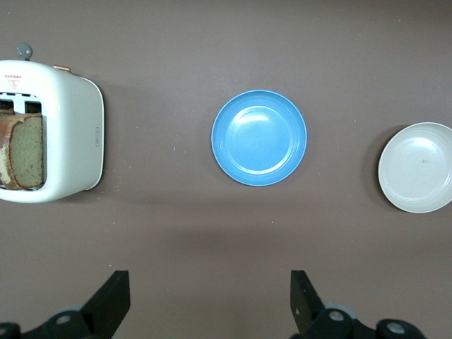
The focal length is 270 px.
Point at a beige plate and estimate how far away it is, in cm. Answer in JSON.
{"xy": [417, 167], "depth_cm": 60.6}
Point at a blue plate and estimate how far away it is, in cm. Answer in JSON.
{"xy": [259, 137], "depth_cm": 58.5}
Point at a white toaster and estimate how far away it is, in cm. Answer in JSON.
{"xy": [74, 134], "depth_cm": 45.7}
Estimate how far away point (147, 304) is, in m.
0.64
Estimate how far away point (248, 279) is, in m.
0.63
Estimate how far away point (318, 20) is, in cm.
56.6
